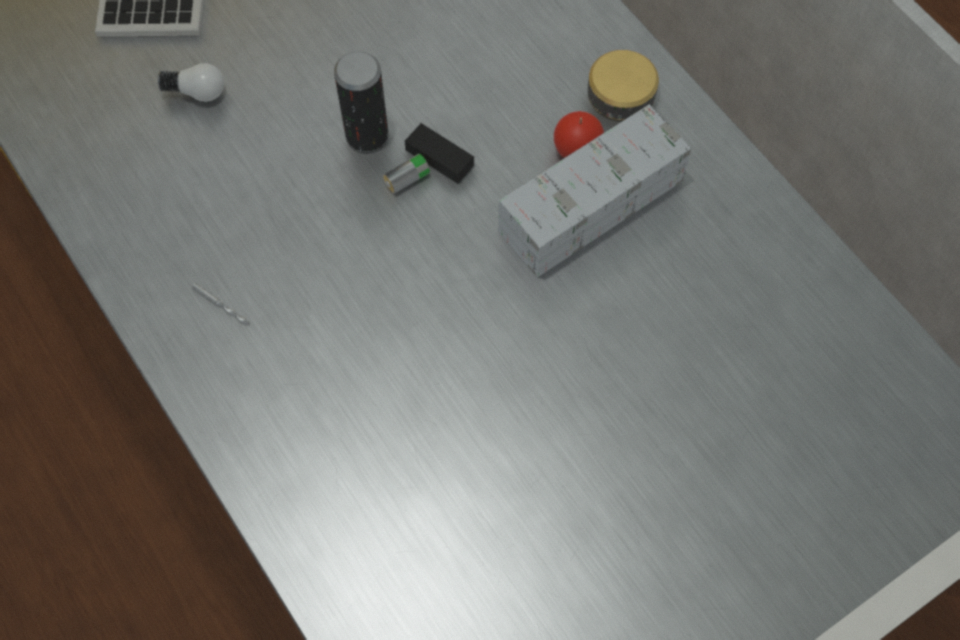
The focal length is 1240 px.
Query: Would you say pixel (x=721, y=101) or the can at (x=622, y=84) is farther from the camera? Reply in plain English.
Result: Pixel (x=721, y=101) is further.
Query: Roughly how far is the can at (x=622, y=84) from the box at (x=592, y=190) in the actual scene? Reply in plain English.
Result: I get 0.18 m.
Query: What's the z-distance of the box at (x=592, y=190) from the camera? Reply in plain English.
Result: About 1.40 m.
